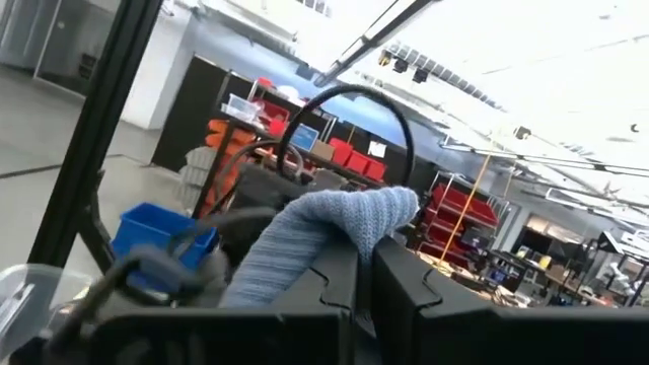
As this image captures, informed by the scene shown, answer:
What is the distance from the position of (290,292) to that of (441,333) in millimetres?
29

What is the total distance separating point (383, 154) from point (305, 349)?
207.18 inches

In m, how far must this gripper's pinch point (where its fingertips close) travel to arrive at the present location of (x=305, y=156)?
2.098

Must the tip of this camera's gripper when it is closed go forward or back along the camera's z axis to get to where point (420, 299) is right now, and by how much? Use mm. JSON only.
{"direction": "back", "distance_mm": 50}

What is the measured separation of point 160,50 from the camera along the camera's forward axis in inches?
189.56

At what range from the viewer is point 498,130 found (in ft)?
16.879

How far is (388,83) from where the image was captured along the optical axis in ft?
16.456

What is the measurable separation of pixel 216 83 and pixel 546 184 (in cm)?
528.8

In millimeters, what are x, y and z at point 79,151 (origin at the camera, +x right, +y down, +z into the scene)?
(-334, -45, 438)

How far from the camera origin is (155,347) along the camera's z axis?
34mm

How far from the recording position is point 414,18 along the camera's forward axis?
229.7 centimetres

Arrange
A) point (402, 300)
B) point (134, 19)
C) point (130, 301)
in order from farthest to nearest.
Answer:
point (134, 19) → point (130, 301) → point (402, 300)

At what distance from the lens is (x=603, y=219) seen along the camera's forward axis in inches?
194.47

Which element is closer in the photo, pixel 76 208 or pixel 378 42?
pixel 76 208

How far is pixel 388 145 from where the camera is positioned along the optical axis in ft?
17.073

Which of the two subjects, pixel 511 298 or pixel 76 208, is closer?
pixel 76 208

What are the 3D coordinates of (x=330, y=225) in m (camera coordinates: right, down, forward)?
(0.001, 0.012, 0.100)

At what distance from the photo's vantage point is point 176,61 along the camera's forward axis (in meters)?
4.850

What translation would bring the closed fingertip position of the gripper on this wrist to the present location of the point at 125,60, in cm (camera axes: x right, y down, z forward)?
(-27.6, -18.3, 31.8)

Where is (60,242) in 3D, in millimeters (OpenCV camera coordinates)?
(-380, 83, 462)

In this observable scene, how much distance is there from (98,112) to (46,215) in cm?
16.4

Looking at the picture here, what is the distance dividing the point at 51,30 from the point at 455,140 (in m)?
6.231

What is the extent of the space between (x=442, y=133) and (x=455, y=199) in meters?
1.100

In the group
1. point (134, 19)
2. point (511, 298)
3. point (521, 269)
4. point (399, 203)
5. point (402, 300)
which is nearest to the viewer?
point (402, 300)

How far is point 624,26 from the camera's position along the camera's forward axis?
268.5 centimetres

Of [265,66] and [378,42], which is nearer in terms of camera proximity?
[378,42]

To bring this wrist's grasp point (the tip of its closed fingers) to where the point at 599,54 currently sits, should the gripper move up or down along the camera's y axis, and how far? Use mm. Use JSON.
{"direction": "up", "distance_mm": 1268}
